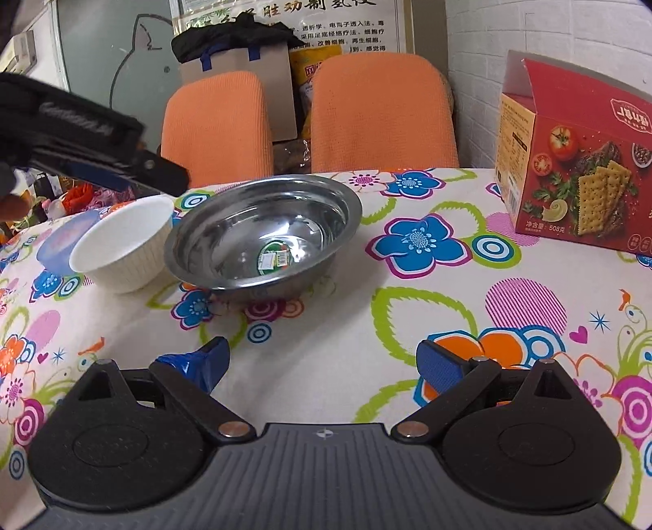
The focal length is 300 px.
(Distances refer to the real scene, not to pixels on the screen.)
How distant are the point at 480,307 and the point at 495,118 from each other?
735 mm

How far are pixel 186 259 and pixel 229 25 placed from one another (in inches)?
42.89

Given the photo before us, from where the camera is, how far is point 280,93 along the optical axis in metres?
0.917

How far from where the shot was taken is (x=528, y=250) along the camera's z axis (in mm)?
217

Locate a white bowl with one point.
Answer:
(126, 248)

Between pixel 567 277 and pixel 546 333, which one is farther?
pixel 567 277

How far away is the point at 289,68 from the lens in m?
0.867

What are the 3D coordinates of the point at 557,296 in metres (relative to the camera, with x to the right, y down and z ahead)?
(0.169, 0.022, 0.175)

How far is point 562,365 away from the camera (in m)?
0.135

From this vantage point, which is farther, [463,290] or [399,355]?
[463,290]

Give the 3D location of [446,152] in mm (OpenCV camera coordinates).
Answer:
(308, -292, 702)

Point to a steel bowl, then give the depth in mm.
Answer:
(265, 232), 258 mm

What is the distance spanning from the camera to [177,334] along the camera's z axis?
0.193 m

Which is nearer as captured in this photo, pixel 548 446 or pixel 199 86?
pixel 548 446

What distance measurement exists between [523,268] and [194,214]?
26.8cm

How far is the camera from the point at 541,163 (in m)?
0.188

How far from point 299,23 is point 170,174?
1162mm

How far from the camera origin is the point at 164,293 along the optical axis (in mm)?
227

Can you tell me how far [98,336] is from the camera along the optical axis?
19.4cm

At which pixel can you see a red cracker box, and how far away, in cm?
[579,163], 17.2 cm
